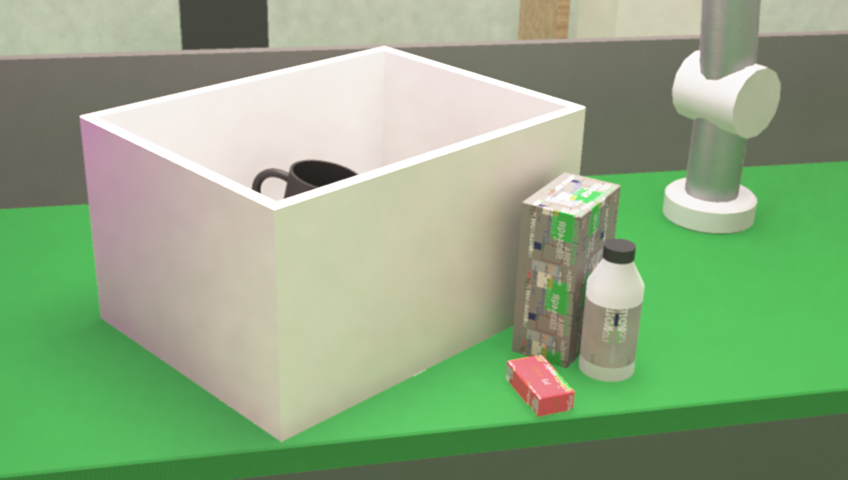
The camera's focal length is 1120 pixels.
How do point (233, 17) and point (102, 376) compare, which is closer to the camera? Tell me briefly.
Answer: Of point (233, 17) and point (102, 376), nearest the camera position is point (102, 376).
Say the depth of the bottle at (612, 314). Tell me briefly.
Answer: Measured from the camera, the bottle at (612, 314) is 105.3 cm away.
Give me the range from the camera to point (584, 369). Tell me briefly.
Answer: Point (584, 369) has a depth from the camera of 109.4 cm.
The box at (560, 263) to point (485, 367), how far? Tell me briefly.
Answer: distance from the box at (560, 263) to point (485, 367) is roughly 12.9 cm
